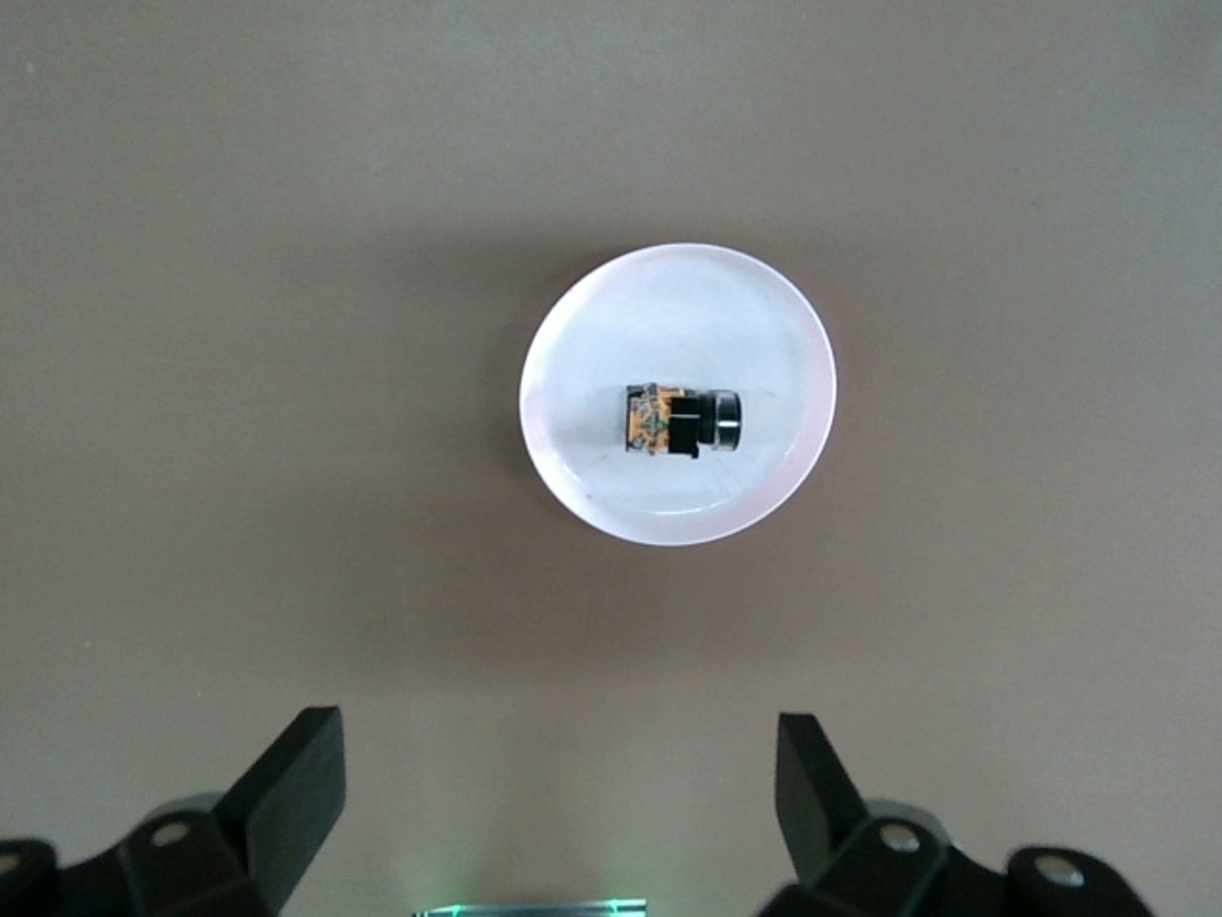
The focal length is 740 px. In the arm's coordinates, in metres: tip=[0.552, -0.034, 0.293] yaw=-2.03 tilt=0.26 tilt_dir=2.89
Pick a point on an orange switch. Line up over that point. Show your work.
Orange switch: pixel (676, 421)
Spot straight below the gripper: (564, 386)
Error right in the picture ≈ 0.062 m
Error up in the picture ≈ -0.014 m
Picture right, in the arm's axes = (cos(yaw), sin(yaw)) = (cos(-2.03), sin(-2.03)) = (-0.443, -0.896)
Picture up, in the arm's axes = (-sin(yaw), cos(yaw)) = (0.896, -0.443)
Move = error right × picture right + error up × picture up = 0.062 × (-0.443, -0.896) + (-0.014) × (0.896, -0.443) = (-0.040, -0.049) m
New position = tip + move = (0.552, -0.034) + (-0.040, -0.049) = (0.512, -0.083) m
Length of the move = √((-0.040)² + (-0.049)²) = 0.063 m
Lined up before the move (within 0.02 m)? 0.063 ≥ 0.02, so no
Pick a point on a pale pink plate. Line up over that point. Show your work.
Pale pink plate: pixel (669, 306)
Spot straight below the gripper: (564, 386)
Error right in the picture ≈ 0.060 m
Error up in the picture ≈ 0.044 m
Picture right, in the arm's axes = (cos(yaw), sin(yaw)) = (cos(-2.03), sin(-2.03)) = (-0.443, -0.896)
Picture up, in the arm's axes = (-sin(yaw), cos(yaw)) = (0.896, -0.443)
Move = error right × picture right + error up × picture up = 0.060 × (-0.443, -0.896) + 0.044 × (0.896, -0.443) = (0.013, -0.073) m
New position = tip + move = (0.552, -0.034) + (0.013, -0.073) = (0.565, -0.107) m
Length of the move = √(0.013² + (-0.073)²) = 0.074 m
Lined up before the move (within 0.02 m)? 0.074 ≥ 0.02, so no
